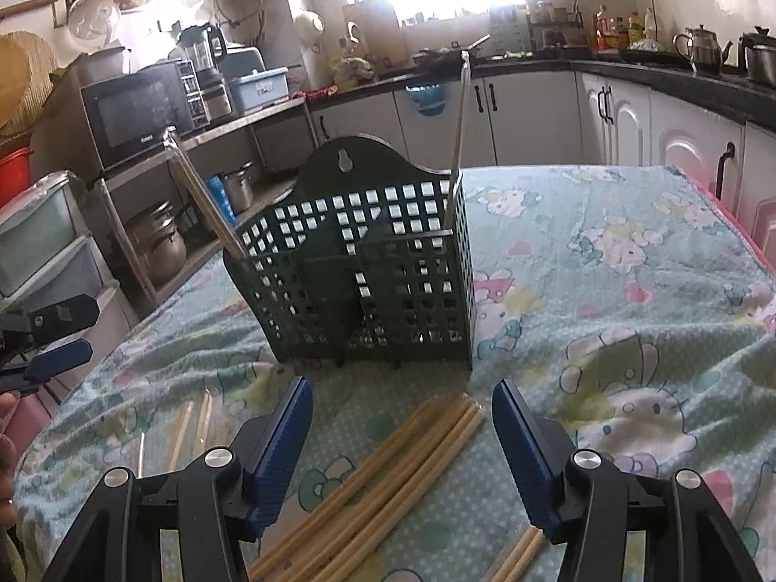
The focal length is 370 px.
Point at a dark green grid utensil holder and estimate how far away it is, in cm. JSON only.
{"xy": [357, 269], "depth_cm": 23.9}
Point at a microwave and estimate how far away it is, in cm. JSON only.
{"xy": [103, 144], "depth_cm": 67.4}
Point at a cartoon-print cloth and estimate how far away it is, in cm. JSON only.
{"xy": [638, 324], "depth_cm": 24.6}
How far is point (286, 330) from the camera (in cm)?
29.3
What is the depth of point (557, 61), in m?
1.249
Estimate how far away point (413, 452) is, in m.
0.211
